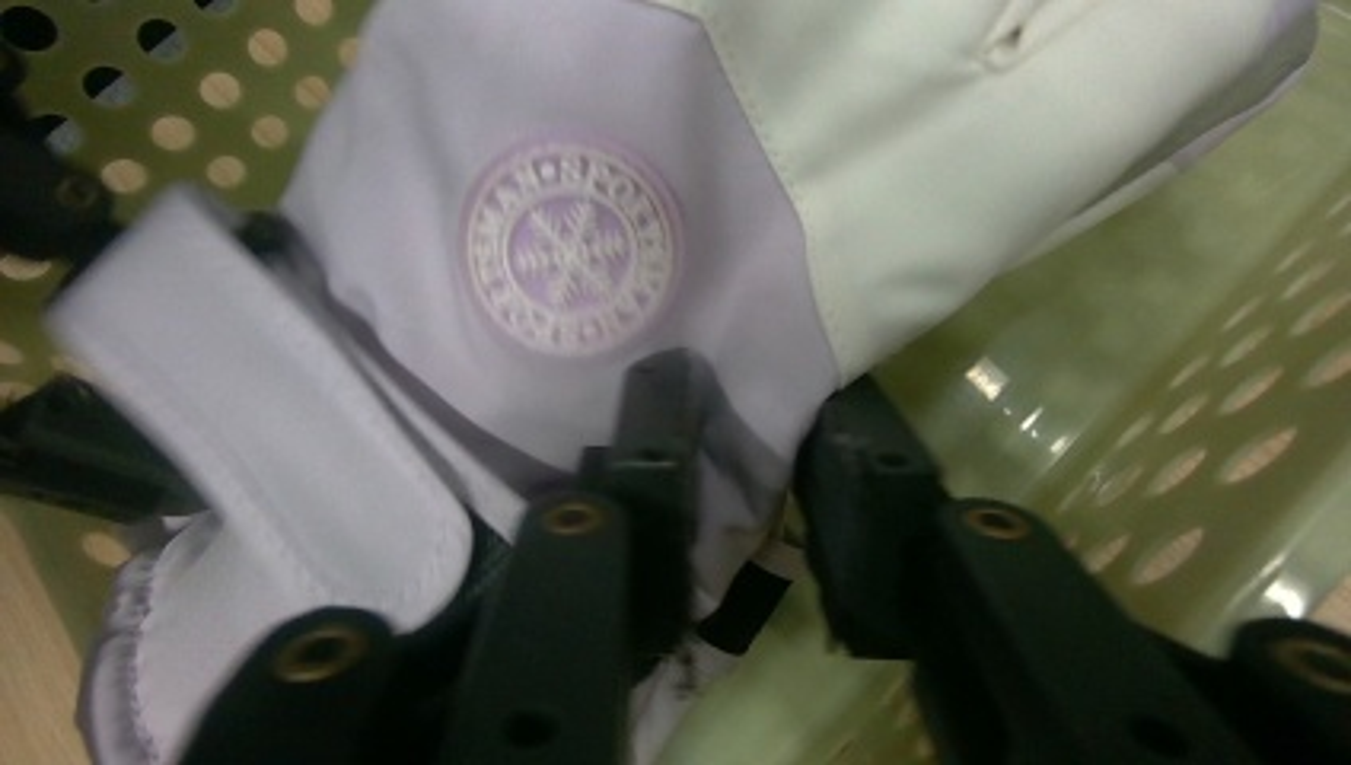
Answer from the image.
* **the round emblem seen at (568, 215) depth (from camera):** 3.5 inches
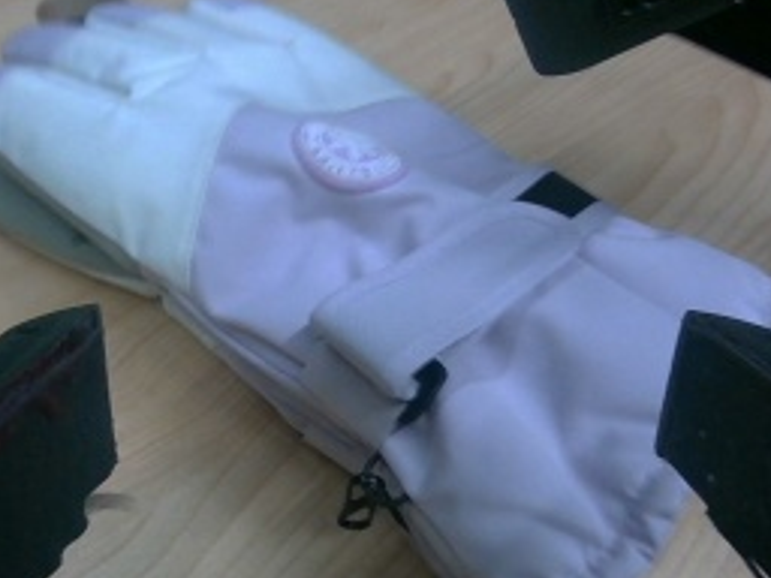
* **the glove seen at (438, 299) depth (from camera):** 5.6 inches
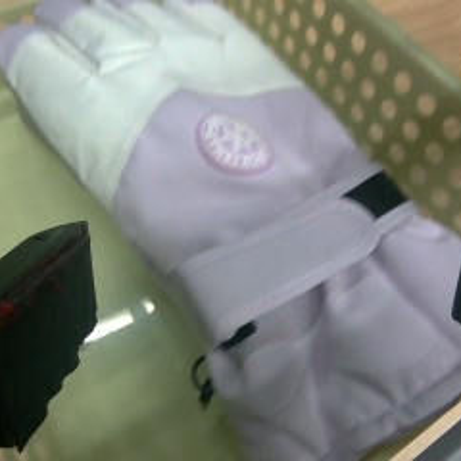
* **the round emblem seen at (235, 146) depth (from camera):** 6.1 inches
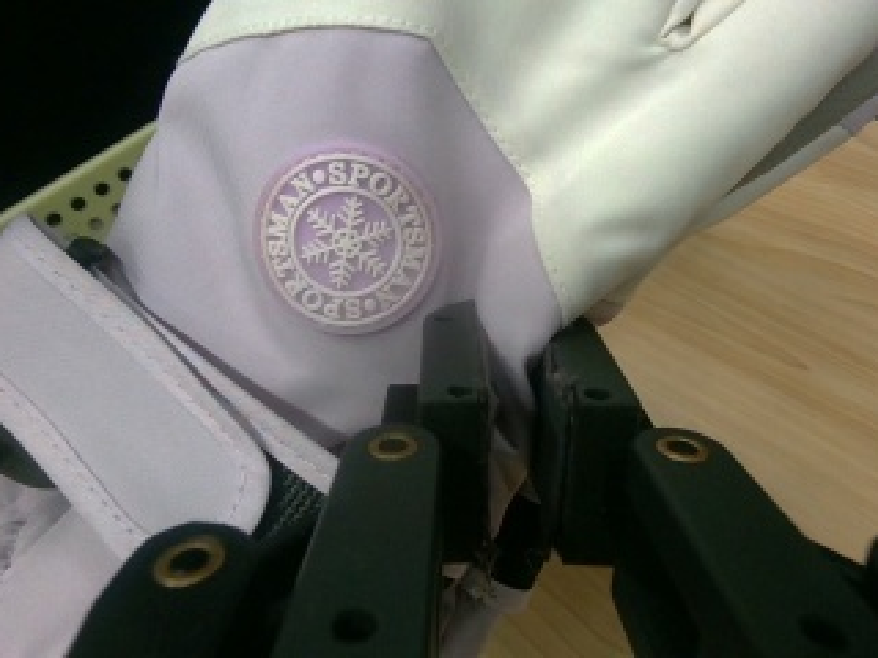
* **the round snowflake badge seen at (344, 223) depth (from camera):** 3.6 inches
